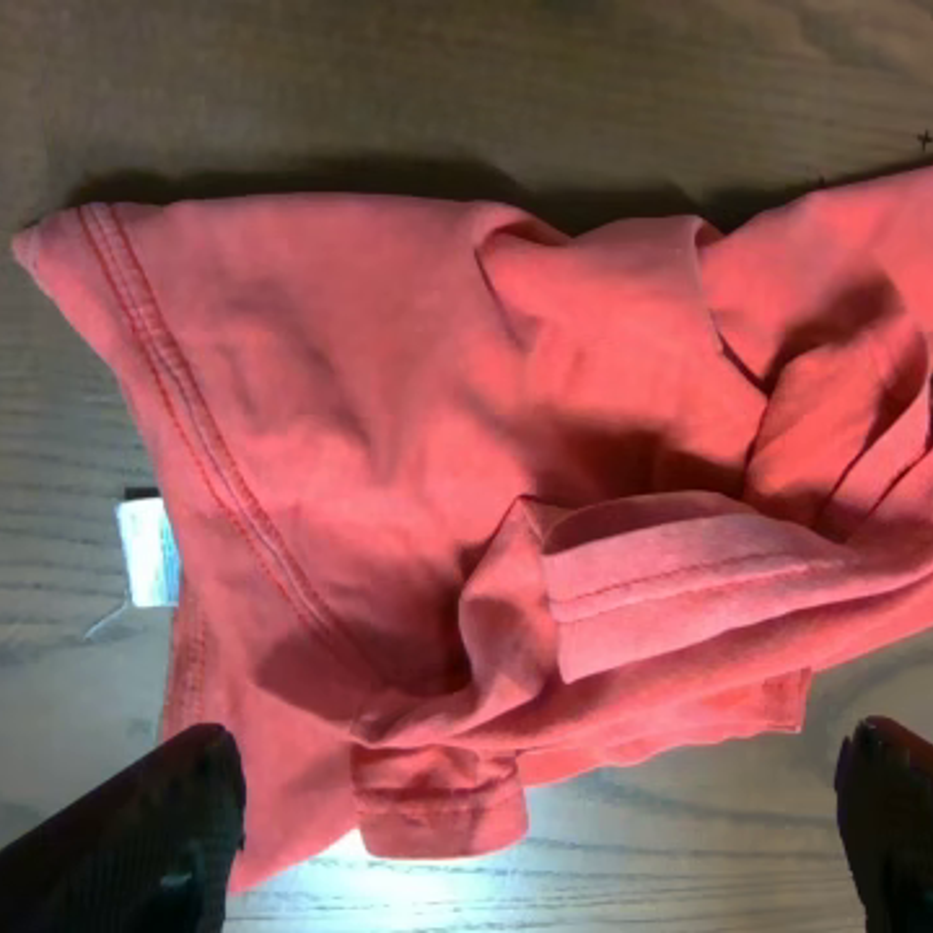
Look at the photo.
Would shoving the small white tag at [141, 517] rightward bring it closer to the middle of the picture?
yes
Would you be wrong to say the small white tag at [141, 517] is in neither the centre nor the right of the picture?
no
